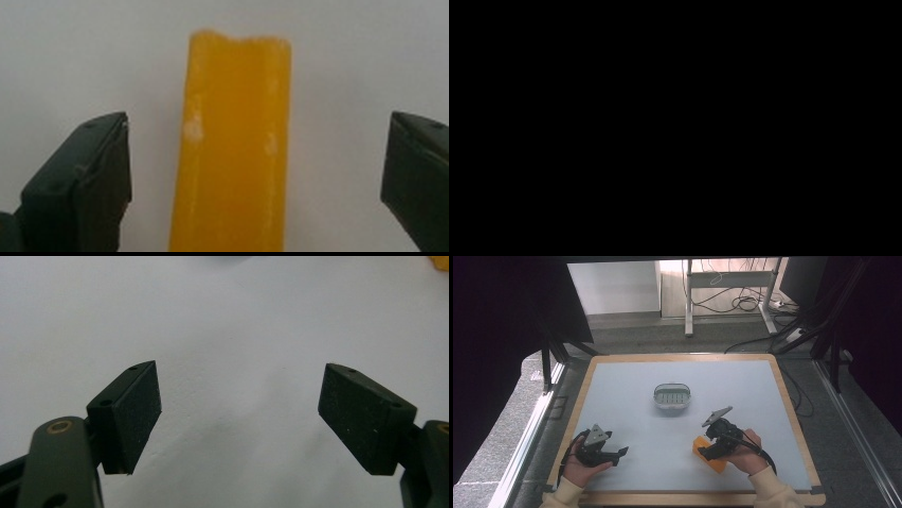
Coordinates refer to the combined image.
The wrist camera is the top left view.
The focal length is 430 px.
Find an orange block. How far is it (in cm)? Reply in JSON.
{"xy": [231, 197], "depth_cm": 10.7}
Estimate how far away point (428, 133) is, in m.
0.087
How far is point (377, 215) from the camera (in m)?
0.171
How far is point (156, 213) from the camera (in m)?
0.173
